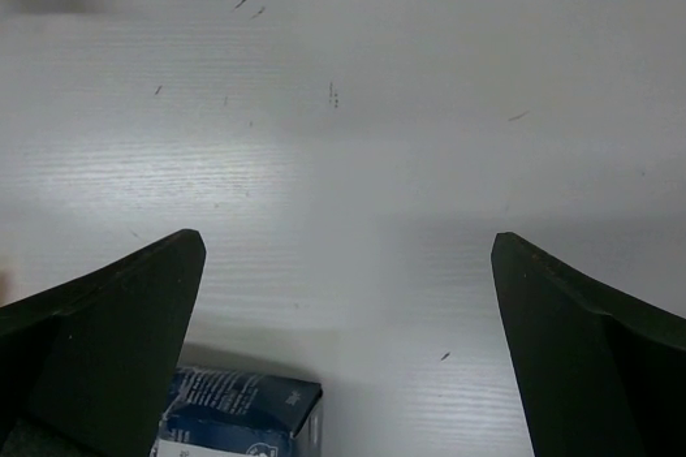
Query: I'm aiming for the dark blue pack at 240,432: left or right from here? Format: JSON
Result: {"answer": "left"}
